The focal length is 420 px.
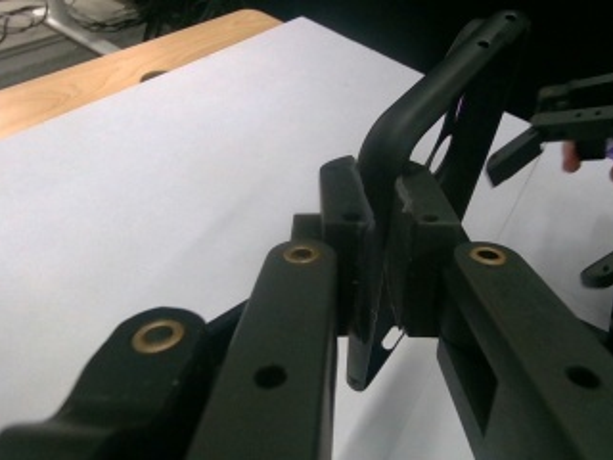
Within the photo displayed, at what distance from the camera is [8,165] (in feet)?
1.151

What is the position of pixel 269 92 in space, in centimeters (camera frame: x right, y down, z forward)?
(-4.1, -15.6, 47.7)

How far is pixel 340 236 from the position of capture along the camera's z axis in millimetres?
85

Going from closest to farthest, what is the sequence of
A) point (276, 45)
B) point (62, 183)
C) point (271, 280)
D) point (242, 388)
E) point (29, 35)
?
point (242, 388) < point (271, 280) < point (62, 183) < point (276, 45) < point (29, 35)

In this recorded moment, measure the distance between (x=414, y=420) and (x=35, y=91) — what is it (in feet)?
1.590

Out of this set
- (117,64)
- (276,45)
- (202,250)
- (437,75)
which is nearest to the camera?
(437,75)

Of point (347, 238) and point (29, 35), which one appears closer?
point (347, 238)

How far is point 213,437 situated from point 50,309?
0.273 m

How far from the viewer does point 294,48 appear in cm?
55.6

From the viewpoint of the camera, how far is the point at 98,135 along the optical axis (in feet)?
1.280

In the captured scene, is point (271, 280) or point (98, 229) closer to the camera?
point (271, 280)

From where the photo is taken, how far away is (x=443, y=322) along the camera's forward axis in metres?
0.086

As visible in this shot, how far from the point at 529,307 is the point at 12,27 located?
2248 millimetres

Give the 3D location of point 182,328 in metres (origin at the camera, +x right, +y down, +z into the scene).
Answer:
(-0.019, 0.015, 0.065)

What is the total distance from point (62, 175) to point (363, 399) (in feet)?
0.963

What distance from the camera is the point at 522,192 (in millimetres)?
420

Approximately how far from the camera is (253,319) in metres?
0.064

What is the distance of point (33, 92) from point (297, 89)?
0.278 meters

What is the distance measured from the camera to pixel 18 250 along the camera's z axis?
299mm

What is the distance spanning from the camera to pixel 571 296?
334mm

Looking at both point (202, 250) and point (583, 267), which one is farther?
point (583, 267)

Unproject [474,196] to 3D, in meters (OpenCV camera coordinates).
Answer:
(0.168, -0.034, 0.403)

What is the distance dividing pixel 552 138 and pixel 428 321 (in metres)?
0.225
